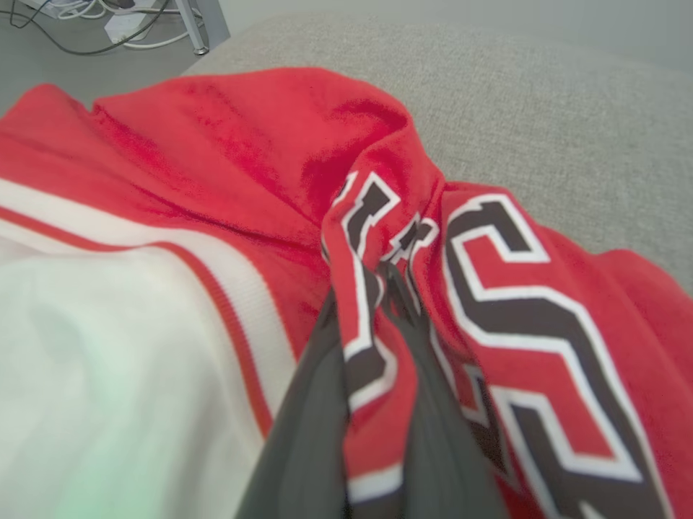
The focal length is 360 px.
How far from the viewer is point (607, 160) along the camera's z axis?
0.13 metres

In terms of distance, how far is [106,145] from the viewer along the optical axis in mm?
145

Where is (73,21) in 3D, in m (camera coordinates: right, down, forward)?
(-0.759, -0.662, 0.991)

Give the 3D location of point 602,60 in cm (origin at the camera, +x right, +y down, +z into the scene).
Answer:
(14.1, -11.0, 17.6)

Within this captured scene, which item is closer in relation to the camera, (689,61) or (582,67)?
(582,67)

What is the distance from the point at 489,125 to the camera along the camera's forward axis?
0.15m

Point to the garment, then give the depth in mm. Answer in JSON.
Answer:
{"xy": [241, 159], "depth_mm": 132}

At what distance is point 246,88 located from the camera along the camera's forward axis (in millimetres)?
131

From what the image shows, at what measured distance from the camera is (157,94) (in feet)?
0.46

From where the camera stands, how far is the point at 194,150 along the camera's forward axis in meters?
0.14

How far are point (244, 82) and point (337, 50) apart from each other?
95mm

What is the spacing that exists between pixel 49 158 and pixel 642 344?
20.3 centimetres

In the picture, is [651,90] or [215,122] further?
[651,90]

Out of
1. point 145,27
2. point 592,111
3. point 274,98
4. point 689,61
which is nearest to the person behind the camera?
point 274,98

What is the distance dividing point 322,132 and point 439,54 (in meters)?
0.12

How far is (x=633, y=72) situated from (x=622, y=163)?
0.08m

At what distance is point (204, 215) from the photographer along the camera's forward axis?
0.13 metres

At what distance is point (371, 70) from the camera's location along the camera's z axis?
0.18m
